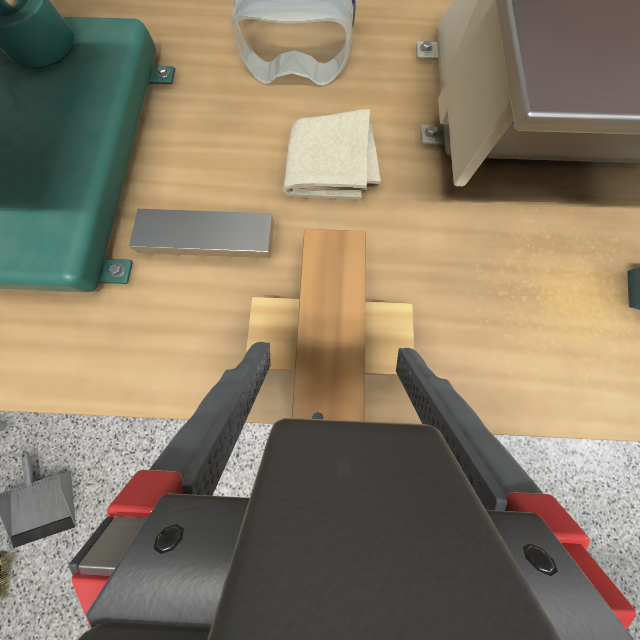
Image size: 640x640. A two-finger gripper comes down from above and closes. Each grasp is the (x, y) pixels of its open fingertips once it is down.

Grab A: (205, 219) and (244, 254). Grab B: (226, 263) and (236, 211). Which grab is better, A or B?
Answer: B

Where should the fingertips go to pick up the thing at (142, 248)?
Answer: [[202, 263], [210, 209]]

